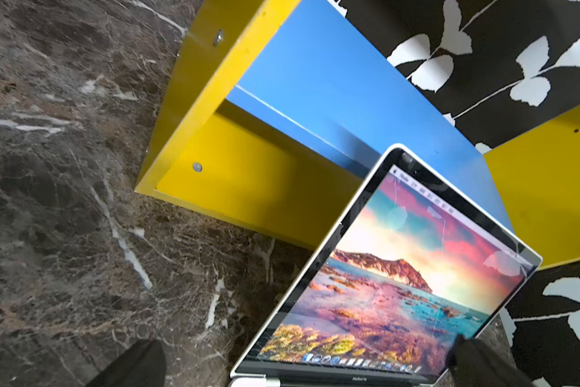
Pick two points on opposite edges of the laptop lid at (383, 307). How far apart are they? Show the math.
Physical size: about 20.2 cm
Edge pixels: (325, 380), (469, 199)
Size in pixels = sqrt((469 - 325)^2 + (380 - 199)^2) = 231 px
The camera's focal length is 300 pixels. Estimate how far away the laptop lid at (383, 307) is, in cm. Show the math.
Distance from the camera = focal length * physical size / size in pixels = 300 * 20.2 / 231 = 26.2 cm
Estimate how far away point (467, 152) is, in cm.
47.2
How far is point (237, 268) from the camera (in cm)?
28.4
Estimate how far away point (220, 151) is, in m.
0.31
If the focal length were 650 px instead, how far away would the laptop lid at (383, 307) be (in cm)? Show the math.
Distance from the camera = focal length * physical size / size in pixels = 650 * 20.2 / 231 = 56.8 cm
